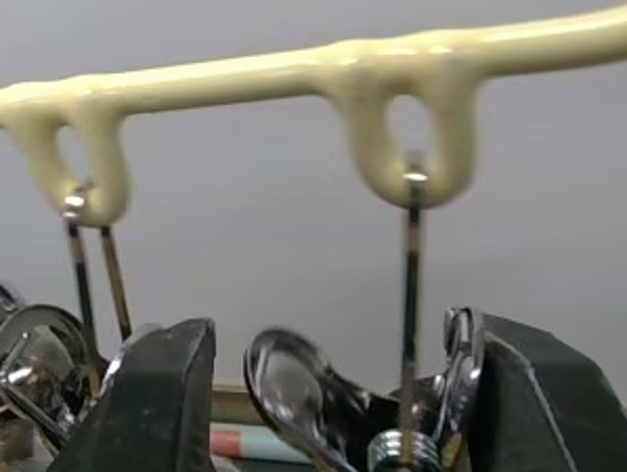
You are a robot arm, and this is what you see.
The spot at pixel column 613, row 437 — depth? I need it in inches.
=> Approximately 3 in
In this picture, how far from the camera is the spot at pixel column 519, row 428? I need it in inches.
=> Approximately 3 in
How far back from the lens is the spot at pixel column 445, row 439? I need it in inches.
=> Approximately 4 in
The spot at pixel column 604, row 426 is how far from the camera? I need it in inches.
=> Approximately 3 in
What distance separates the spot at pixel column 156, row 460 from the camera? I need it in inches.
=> Approximately 3 in
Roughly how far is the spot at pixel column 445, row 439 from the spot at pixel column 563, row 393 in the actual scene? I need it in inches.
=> Approximately 1 in
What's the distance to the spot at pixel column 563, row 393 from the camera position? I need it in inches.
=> Approximately 3 in
